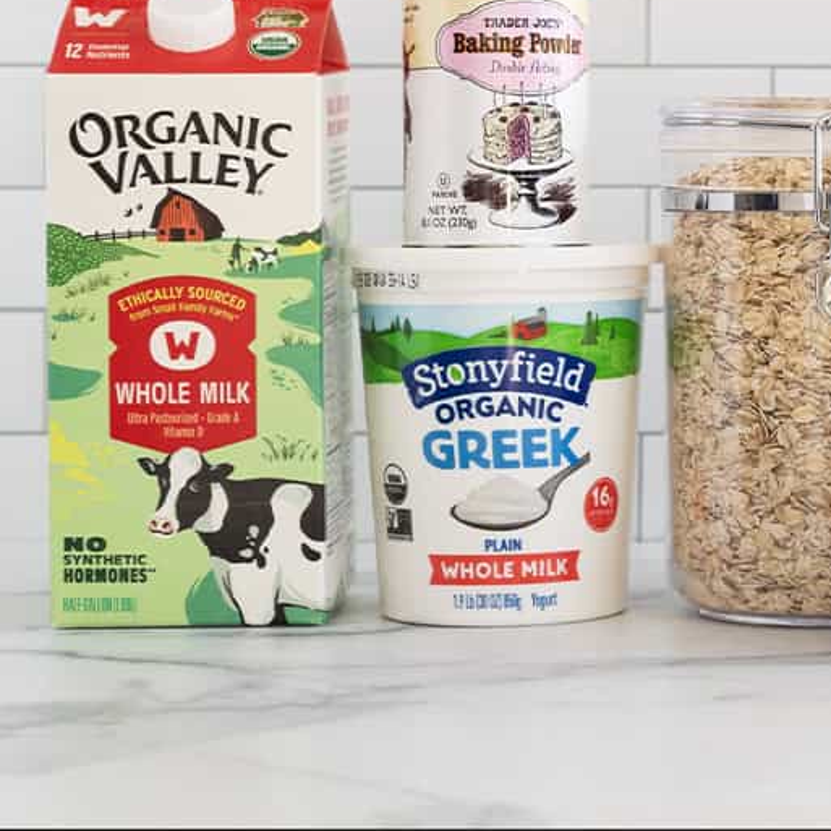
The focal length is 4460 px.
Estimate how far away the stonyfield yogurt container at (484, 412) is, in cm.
154.1
